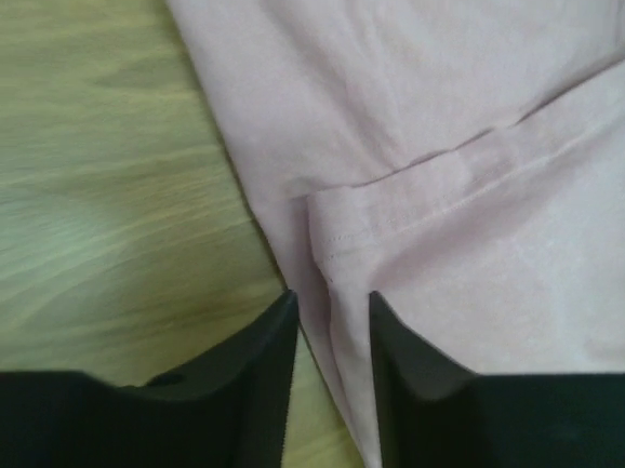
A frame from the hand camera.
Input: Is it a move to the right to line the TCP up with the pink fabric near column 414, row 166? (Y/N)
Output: Y.
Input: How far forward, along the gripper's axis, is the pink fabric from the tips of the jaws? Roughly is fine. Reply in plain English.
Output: Estimated 7 cm.
